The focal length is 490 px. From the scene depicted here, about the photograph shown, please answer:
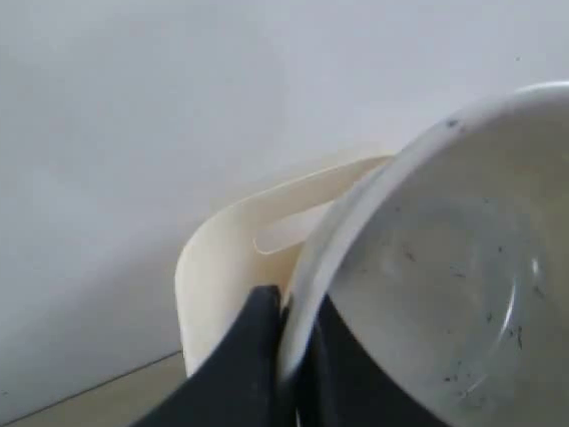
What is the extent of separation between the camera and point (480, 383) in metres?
0.161

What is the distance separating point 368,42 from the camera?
11.02 inches

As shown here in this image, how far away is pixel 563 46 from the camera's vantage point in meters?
0.335

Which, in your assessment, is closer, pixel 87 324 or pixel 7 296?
pixel 7 296

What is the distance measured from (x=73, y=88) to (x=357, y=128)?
17.0cm

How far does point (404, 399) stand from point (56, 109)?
9.03 inches

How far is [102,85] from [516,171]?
0.195m

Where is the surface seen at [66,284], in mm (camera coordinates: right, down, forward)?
(-138, 44, 317)

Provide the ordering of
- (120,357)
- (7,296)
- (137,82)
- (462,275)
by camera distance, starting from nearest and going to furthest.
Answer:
(462,275) < (137,82) < (7,296) < (120,357)

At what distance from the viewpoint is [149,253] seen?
0.325 metres

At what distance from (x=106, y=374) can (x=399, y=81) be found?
30.5 cm

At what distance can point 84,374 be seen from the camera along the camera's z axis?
1.246 feet

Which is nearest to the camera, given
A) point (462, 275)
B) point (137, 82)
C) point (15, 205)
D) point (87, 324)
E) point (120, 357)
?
point (462, 275)

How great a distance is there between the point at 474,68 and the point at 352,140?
92mm

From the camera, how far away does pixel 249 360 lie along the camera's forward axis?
0.083 metres

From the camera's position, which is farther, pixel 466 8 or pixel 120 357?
pixel 120 357

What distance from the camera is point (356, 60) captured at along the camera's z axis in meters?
0.285

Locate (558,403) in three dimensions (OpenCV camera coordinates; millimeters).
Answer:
(84, 58, 154)

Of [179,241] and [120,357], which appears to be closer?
[179,241]

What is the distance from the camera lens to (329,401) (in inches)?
2.84

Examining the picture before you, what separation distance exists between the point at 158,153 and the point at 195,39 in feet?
0.229

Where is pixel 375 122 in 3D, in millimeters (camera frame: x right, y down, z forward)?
(60, -60, 321)

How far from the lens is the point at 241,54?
10.21 inches
